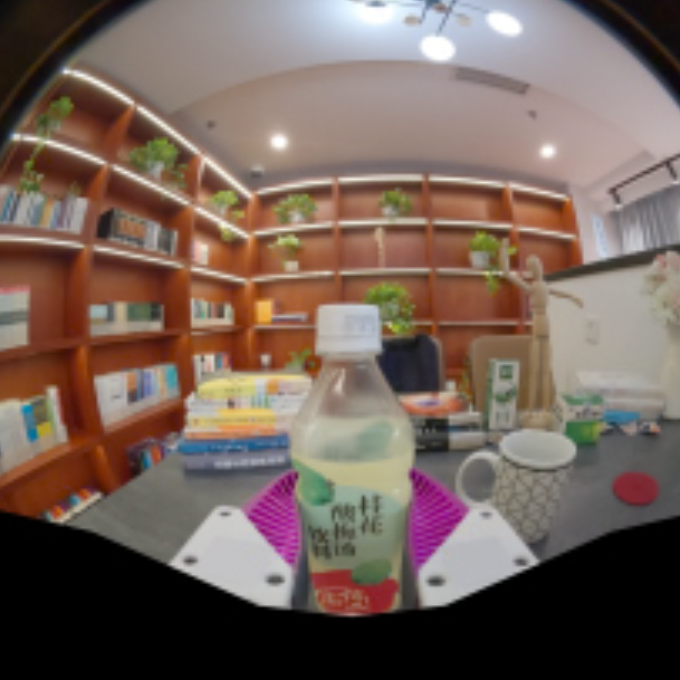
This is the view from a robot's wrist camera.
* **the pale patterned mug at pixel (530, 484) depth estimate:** 0.18 metres
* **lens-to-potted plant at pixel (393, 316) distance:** 2.31 metres
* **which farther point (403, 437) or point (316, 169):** point (316, 169)
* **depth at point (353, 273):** 2.43 metres
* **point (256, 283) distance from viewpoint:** 2.72 metres
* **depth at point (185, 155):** 1.67 metres
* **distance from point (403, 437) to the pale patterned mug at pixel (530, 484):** 0.17 metres
